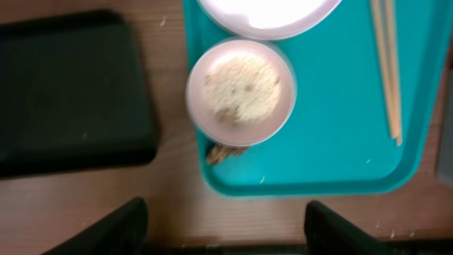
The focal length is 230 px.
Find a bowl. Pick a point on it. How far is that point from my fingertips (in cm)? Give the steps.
Where the fingertips would meet: pixel (224, 209), depth ~ 9.5 cm
Bowl: pixel (230, 134), depth ~ 28.6 cm
Forward = object depth - fingertip depth = 28.6 - 9.5 = 19.1 cm
Right of the fingertips ~ 0.5 cm
Down from the fingertips ~ -2.5 cm
Distance = sqrt(forward**2 + right**2 + down**2) = sqrt(19.1**2 + 0.5**2 + (-2.5)**2) = 19.3 cm
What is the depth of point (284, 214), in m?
0.36
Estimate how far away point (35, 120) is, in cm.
32.0
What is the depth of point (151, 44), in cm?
28.8
